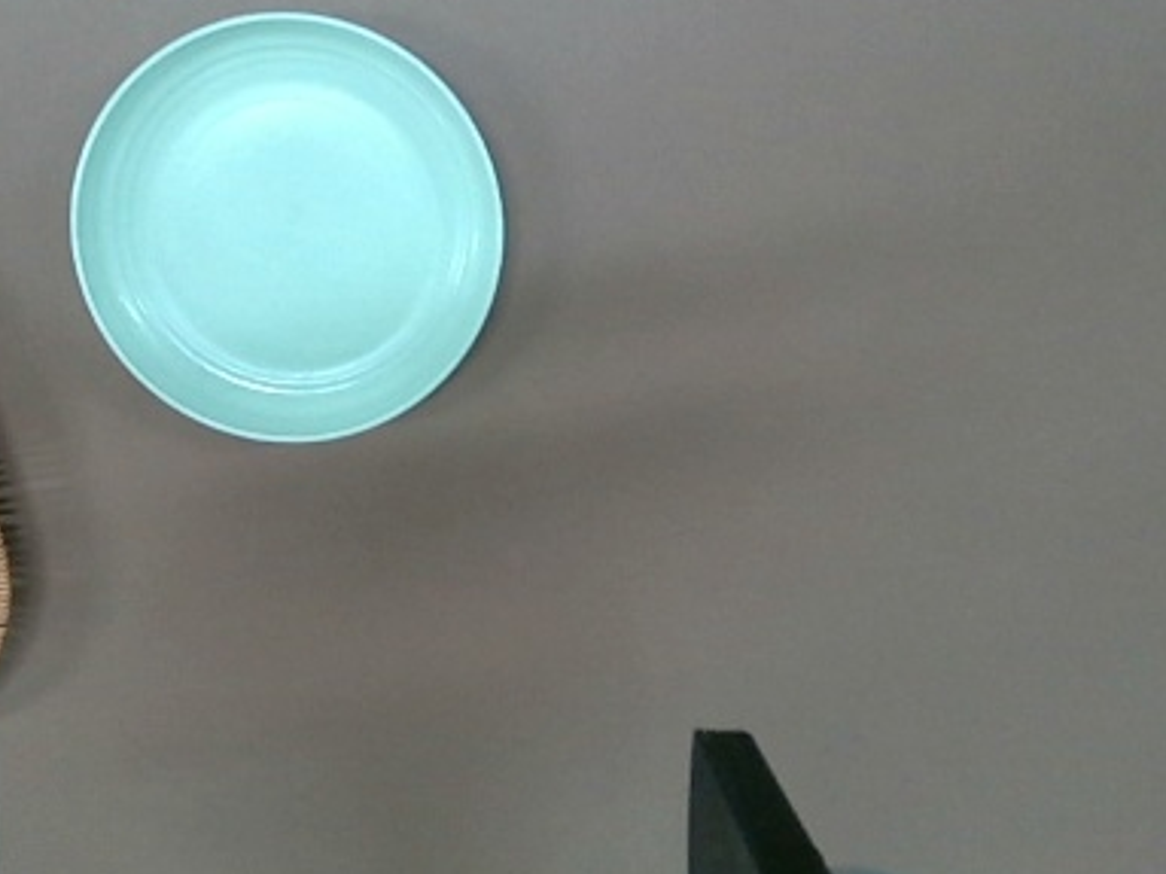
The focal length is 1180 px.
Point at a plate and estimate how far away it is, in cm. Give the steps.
Position in the image: (290, 223)
Edge pixels: (71, 228), (503, 228)
Apparent span = 503 - 71 = 432 px
Physical span ≈ 19.8 cm
Depth = focal length · physical span / apparent span = 1180 · 19.8 / 432 = 54.1 cm
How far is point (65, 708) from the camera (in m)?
0.621
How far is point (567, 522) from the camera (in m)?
0.588
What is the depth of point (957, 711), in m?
0.603
